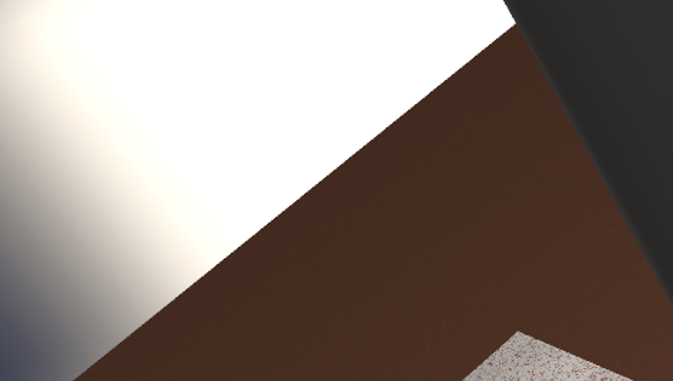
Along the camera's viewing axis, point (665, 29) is 29.3 centimetres out.
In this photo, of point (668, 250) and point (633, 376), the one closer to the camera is point (668, 250).
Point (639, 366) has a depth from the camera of 239.5 centimetres.
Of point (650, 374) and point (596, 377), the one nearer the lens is point (596, 377).
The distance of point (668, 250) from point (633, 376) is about 214.1 centimetres.
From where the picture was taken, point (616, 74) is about 30.1 centimetres away.
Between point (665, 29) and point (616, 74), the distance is 1.6 centimetres.
